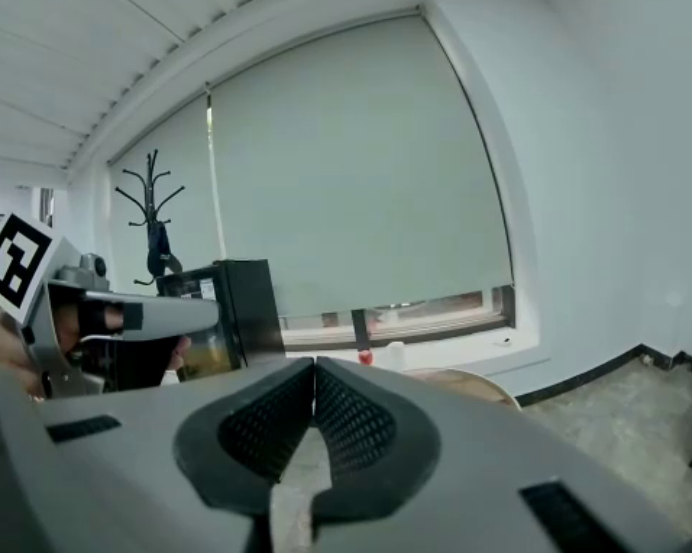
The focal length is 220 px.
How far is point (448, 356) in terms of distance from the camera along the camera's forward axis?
3.489 ft

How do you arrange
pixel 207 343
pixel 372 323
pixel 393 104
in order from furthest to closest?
1. pixel 372 323
2. pixel 393 104
3. pixel 207 343

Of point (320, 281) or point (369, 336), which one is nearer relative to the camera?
point (320, 281)

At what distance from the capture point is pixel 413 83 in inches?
38.14

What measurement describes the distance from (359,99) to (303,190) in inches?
25.29

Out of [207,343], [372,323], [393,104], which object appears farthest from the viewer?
[372,323]

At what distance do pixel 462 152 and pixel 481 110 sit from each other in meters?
0.27

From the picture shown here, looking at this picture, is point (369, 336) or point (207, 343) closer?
point (207, 343)

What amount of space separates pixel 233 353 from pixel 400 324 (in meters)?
1.07

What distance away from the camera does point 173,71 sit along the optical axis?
3.044 feet

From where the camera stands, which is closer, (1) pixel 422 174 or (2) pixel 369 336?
(1) pixel 422 174

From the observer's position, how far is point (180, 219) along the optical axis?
4.475 feet

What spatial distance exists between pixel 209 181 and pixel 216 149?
0.780 ft

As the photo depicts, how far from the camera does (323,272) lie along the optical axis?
122.6 cm

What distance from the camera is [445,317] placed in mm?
1441

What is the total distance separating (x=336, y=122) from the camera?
1.08 m

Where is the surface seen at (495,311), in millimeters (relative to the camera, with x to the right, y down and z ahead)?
(977, 245, 1311)

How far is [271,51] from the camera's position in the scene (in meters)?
1.02

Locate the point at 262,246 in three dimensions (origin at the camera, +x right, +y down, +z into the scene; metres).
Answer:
(-0.509, -0.178, 1.267)

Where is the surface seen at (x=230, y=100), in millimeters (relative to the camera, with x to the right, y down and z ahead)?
(-810, -1263, 1150)

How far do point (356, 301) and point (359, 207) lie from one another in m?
0.52

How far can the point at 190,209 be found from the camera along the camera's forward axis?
1333mm

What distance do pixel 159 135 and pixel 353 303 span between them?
2.18 m
